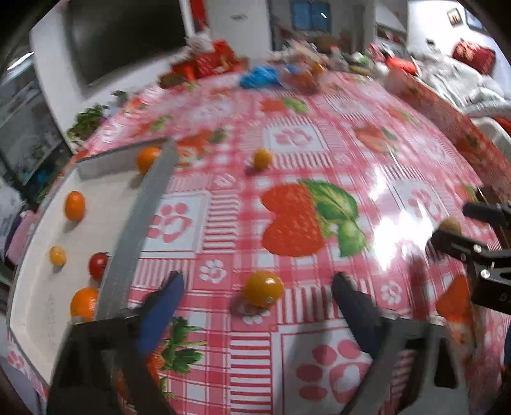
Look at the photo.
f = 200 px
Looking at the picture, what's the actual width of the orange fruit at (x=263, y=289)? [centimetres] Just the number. 2.1
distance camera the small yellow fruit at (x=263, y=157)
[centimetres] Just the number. 18.8
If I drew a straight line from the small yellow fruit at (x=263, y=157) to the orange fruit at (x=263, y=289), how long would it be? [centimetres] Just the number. 13.0
